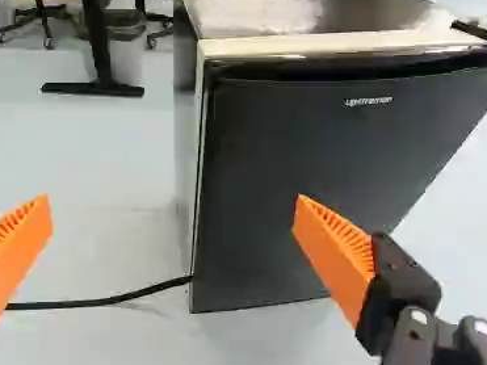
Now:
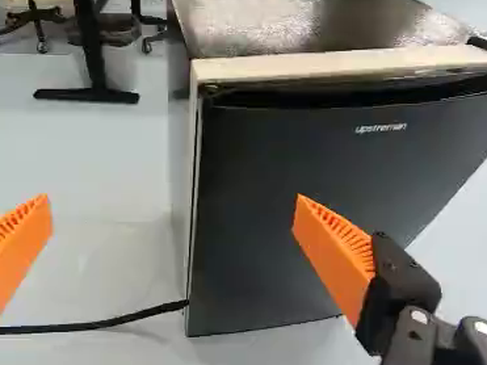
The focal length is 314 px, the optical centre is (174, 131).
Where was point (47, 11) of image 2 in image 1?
[54, 8]
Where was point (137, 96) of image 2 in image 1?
[142, 90]
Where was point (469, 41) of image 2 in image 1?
[452, 25]
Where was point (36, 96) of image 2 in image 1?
[43, 90]
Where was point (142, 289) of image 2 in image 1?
[147, 270]
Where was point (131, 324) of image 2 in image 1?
[137, 300]
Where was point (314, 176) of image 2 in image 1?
[309, 153]
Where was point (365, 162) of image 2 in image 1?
[357, 136]
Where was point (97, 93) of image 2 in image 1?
[104, 87]
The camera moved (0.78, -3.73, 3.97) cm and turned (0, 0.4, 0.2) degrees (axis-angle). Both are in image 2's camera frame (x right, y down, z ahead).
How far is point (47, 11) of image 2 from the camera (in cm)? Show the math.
In image 1: (54, 8)
Lens distortion: small
With the camera's turn undone = (54, 8) rotated by (0, -0.4, -0.2) degrees = (51, 8)
Parallax in x = 51 − 47 = 4 px, too small to triangulate
Depth ≈ 221.9 cm
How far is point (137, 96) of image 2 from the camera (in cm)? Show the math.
In image 1: (142, 90)
Lens distortion: small
With the camera's turn undone = (142, 90) rotated by (0, -0.4, -0.2) degrees = (140, 90)
Parallax in y = 90 − 96 = -6 px, too small to triangulate
Depth ≈ 162.1 cm
